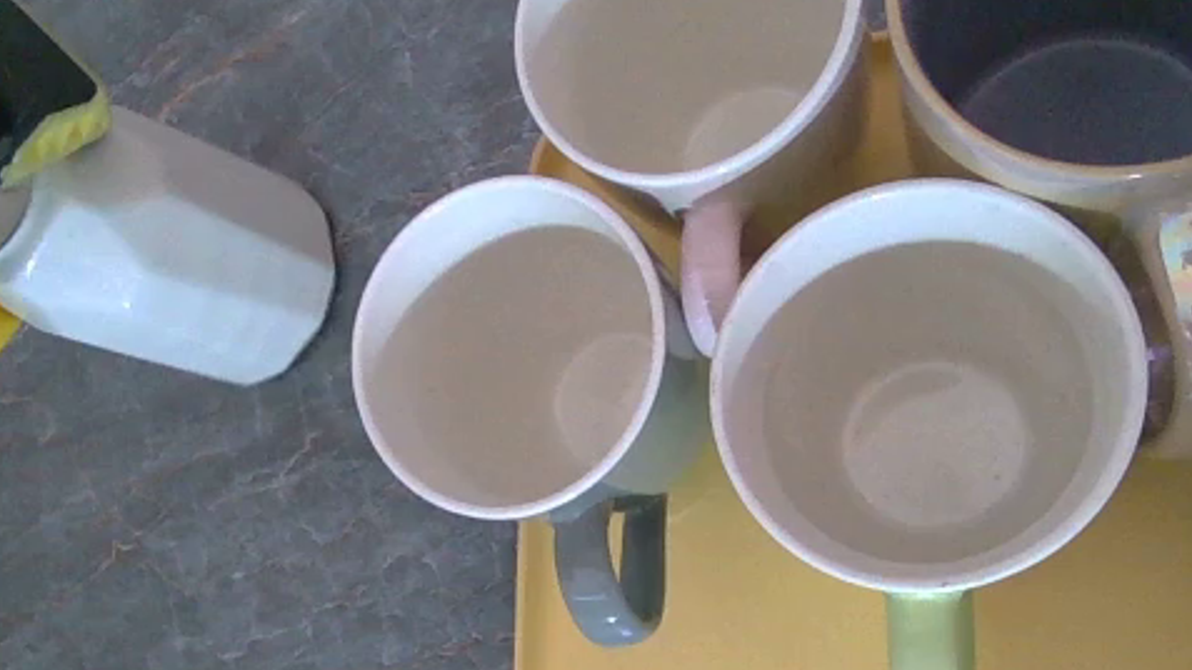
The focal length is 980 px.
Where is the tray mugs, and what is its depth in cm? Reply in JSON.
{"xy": [925, 383], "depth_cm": 28.0}
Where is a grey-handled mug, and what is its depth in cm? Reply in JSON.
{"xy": [508, 343], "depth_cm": 28.0}
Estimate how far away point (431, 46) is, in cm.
37.3
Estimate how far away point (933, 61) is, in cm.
23.8
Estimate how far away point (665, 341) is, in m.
0.213
